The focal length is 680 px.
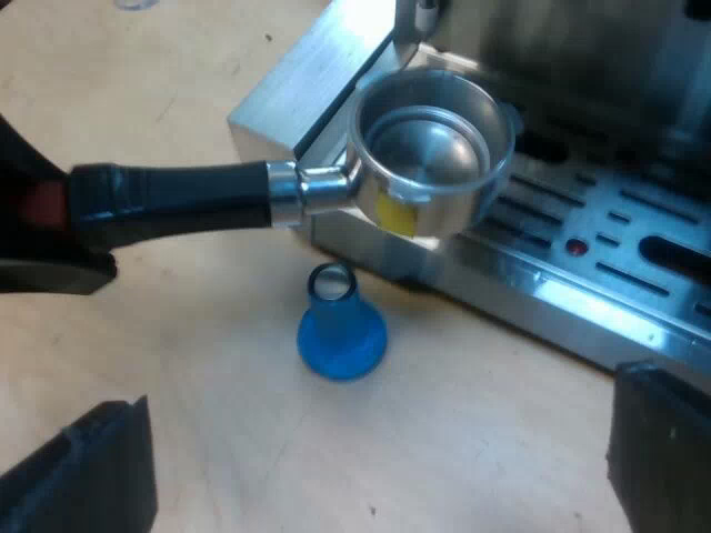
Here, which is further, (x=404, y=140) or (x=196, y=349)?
(x=196, y=349)

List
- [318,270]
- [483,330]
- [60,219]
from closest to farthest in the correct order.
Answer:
1. [60,219]
2. [318,270]
3. [483,330]

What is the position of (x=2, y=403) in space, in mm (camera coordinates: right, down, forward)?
(-202, 70, 381)

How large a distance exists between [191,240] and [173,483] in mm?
152

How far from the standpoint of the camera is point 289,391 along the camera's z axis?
1.232 feet

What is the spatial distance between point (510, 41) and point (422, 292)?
0.151 meters

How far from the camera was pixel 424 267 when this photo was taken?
368 mm

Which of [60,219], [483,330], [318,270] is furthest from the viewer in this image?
[483,330]

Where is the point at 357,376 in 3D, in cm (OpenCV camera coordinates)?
(-0.5, 5.4, 37.1)

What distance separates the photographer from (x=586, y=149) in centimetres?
37.6

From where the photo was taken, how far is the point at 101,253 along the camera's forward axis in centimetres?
25.9

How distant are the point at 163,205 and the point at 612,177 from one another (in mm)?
240

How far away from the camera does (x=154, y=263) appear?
42.4cm

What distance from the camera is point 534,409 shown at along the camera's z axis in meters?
0.362

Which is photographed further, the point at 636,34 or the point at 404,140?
the point at 636,34

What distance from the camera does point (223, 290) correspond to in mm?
411

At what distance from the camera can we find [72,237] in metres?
0.248

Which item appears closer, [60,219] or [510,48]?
[60,219]

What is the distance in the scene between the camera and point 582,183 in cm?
36.6

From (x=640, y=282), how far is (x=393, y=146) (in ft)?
0.501

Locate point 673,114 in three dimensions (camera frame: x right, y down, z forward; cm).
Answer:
(16.6, -8.8, 36.9)

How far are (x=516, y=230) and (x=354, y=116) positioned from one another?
14.5cm

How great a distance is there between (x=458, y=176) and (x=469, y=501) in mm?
172
